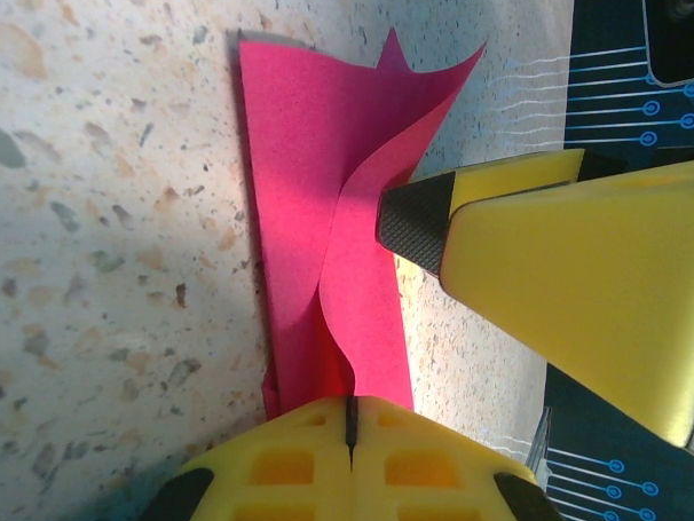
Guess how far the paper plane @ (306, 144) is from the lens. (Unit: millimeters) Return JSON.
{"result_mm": 87}
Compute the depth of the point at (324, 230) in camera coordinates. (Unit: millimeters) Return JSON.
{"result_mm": 96}
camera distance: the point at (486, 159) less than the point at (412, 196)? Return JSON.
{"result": false}
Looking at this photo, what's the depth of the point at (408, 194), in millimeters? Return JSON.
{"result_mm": 119}
